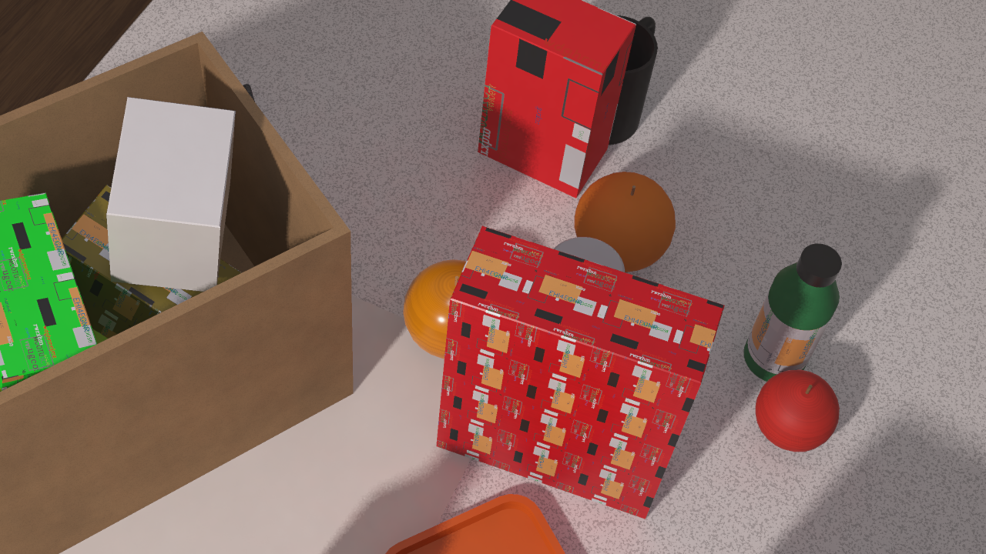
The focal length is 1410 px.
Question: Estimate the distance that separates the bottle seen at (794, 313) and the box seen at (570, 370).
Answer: 217 millimetres

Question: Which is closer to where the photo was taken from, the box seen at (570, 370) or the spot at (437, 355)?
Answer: the box seen at (570, 370)

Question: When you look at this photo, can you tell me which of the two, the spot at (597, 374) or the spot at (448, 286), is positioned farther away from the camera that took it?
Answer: the spot at (448, 286)

